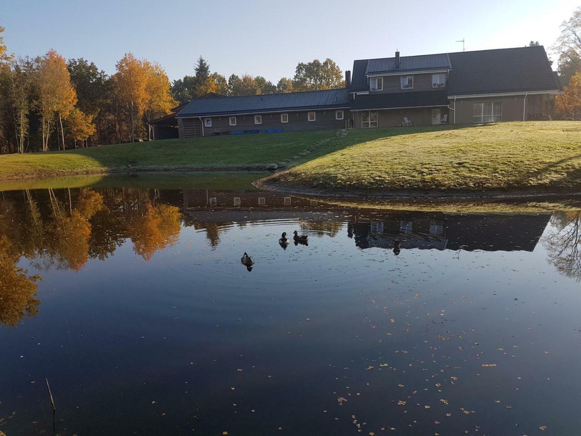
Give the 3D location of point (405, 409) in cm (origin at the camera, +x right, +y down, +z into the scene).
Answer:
(152, 254, 589)

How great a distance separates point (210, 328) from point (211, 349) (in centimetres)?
85

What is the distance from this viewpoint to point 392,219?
17312mm

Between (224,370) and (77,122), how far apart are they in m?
70.3

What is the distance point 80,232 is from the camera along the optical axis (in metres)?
17.7

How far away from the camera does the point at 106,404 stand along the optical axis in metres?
6.27

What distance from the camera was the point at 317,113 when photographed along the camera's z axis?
2315 inches

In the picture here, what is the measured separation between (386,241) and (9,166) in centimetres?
5058

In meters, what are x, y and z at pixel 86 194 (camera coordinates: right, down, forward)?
(-14.36, -1.68, 31.27)

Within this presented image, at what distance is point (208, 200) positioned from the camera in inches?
1003

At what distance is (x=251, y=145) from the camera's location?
5172 cm

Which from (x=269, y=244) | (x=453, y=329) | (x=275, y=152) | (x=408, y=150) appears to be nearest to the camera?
(x=453, y=329)

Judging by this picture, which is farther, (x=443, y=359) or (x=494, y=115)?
(x=494, y=115)

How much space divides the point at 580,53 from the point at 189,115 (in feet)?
198

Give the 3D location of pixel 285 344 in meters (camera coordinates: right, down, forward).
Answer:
(-0.08, 2.18, 7.70)

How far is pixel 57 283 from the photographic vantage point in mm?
11586

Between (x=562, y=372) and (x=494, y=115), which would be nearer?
(x=562, y=372)

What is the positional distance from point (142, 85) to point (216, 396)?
2819 inches

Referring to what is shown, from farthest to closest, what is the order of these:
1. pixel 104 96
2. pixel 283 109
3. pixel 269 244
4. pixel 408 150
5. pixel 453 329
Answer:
1. pixel 104 96
2. pixel 283 109
3. pixel 408 150
4. pixel 269 244
5. pixel 453 329

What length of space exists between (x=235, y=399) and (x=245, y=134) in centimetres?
5477

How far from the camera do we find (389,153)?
98.6 feet

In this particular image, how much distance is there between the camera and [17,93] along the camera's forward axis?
208 ft

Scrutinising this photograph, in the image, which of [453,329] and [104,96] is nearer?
[453,329]
